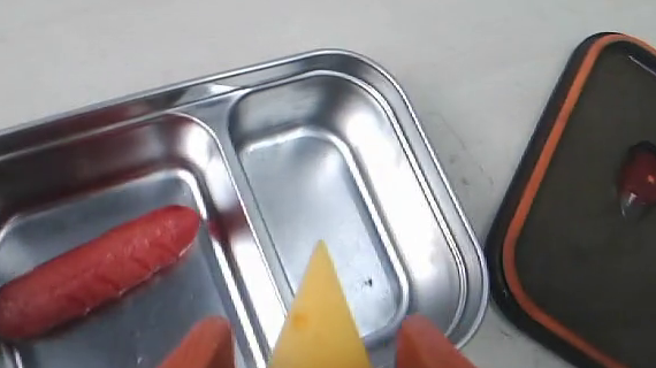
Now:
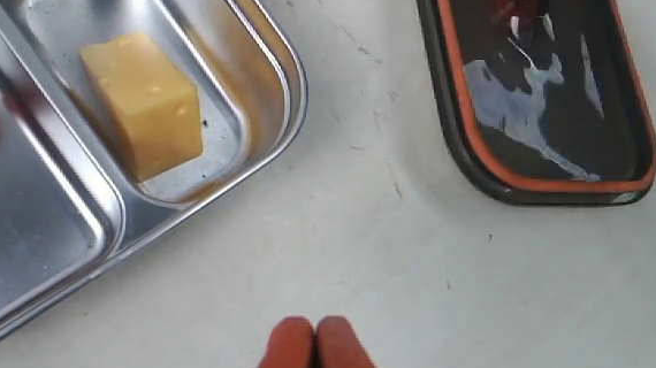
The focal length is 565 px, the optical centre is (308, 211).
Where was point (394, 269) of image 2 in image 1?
out of view
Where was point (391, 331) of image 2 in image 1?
out of view
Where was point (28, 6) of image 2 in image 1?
[246, 152]
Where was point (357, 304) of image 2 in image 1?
out of view
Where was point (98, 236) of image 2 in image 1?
out of view
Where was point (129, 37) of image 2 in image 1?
[323, 193]
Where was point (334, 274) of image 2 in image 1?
out of view
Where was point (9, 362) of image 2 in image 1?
out of view
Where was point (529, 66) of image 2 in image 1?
out of view
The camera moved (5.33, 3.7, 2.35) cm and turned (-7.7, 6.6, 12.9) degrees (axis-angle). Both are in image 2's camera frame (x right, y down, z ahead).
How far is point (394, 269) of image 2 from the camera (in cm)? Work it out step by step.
In image 1: out of view, so can't triangulate
Depth by eye: about 29.8 cm
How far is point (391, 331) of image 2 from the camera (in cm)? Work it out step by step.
In image 1: out of view, so can't triangulate
Depth by eye: about 29.0 cm
